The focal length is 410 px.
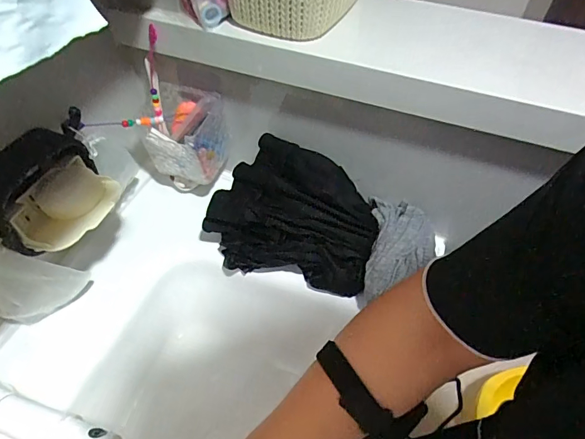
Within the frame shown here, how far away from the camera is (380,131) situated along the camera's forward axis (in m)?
0.496

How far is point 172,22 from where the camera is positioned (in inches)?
18.59

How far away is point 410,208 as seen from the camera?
53.4 centimetres

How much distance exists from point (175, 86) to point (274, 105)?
0.150 meters

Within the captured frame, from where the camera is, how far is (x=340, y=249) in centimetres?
51.7

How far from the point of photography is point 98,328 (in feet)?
2.177

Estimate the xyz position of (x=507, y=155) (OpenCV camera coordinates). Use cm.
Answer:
(23.6, -7.1, 44.6)

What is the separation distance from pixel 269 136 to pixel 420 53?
0.280 metres

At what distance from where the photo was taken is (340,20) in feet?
1.592

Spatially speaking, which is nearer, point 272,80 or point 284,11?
point 284,11

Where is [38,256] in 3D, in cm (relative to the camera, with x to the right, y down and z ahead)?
(-28.1, 4.1, 44.9)

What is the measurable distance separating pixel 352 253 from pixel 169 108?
13.43 inches

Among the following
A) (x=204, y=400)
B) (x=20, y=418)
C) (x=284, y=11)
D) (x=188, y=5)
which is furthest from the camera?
(x=204, y=400)

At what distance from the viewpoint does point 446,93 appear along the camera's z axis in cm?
41.0

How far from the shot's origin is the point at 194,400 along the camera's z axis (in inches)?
22.44

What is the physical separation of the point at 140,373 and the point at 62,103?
36.8 centimetres

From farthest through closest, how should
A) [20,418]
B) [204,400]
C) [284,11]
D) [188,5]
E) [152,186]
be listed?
[152,186] > [204,400] > [188,5] > [284,11] > [20,418]

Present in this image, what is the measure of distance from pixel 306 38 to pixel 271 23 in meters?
0.041

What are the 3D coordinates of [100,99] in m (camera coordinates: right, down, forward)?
(-0.246, -0.153, 0.520)

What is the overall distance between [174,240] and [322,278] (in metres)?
0.294

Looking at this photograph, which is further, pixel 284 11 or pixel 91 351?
pixel 91 351

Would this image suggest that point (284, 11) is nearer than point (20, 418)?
No

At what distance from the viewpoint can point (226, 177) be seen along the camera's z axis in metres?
0.660
